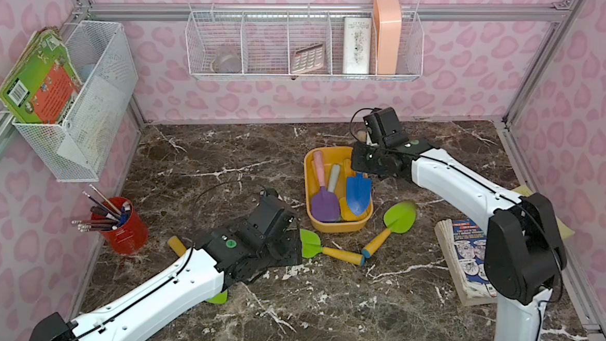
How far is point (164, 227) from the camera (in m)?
1.002
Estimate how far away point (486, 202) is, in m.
0.548
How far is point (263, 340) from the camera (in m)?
0.823
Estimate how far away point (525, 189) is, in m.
1.068
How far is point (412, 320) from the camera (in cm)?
84.8
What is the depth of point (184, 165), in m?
1.134
